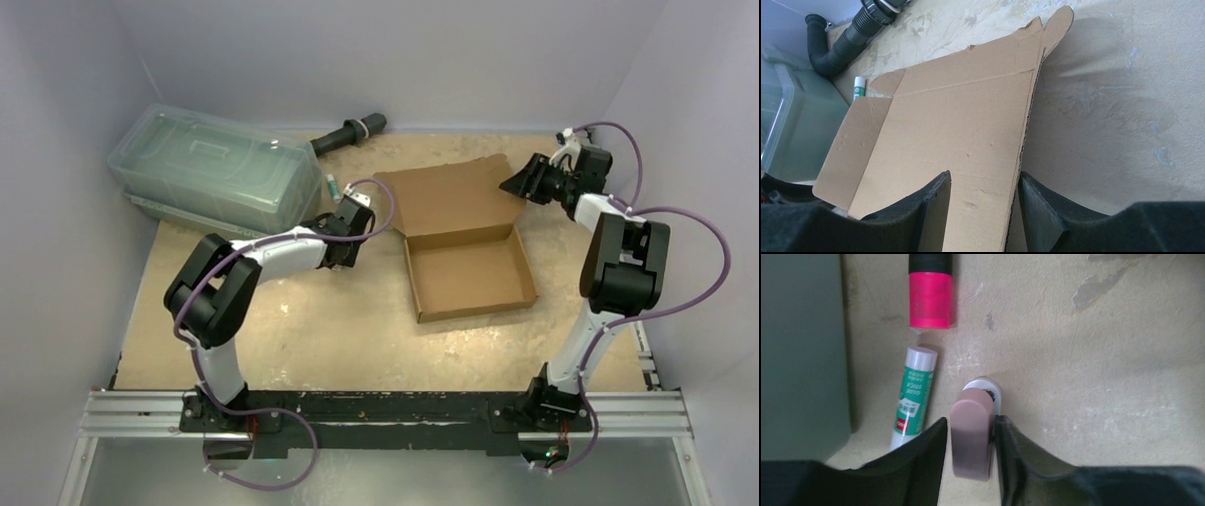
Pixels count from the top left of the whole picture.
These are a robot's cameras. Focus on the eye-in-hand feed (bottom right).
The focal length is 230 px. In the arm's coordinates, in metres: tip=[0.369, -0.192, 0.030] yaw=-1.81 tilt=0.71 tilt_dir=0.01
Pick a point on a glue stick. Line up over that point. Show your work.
Glue stick: at (915, 395)
Spot straight below the gripper: (975, 418)
Gap right in the image ≈ -0.039 m
Gap up in the image ≈ 0.014 m
Image right, in the arm's axes = (cos(yaw), sin(yaw)) = (cos(-1.81), sin(-1.81)) = (-0.237, -0.972)
Image up, in the arm's axes = (-sin(yaw), cos(yaw)) = (0.972, -0.237)
Move = gap right × image right + gap up × image up = -0.039 × (-0.237, -0.972) + 0.014 × (0.972, -0.237) = (0.023, 0.035) m
Target = tip + move = (0.369, -0.192) + (0.023, 0.035) = (0.392, -0.157) m
Length of the move = √(0.023² + 0.035²) = 0.042 m
Lined up to begin with (within 0.02 m)? 0.042 ≥ 0.02, so no
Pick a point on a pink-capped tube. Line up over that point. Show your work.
Pink-capped tube: at (929, 298)
Spot straight below the gripper: (975, 418)
Gap right in the image ≈ -0.027 m
Gap up in the image ≈ 0.075 m
Image right, in the arm's axes = (cos(yaw), sin(yaw)) = (cos(-1.81), sin(-1.81)) = (-0.237, -0.972)
Image up, in the arm's axes = (-sin(yaw), cos(yaw)) = (0.972, -0.237)
Move = gap right × image right + gap up × image up = -0.027 × (-0.237, -0.972) + 0.075 × (0.972, -0.237) = (0.079, 0.008) m
Target = tip + move = (0.369, -0.192) + (0.079, 0.008) = (0.448, -0.184) m
Length of the move = √(0.079² + 0.008²) = 0.079 m
Lined up to begin with (within 0.02 m)? 0.079 ≥ 0.02, so no
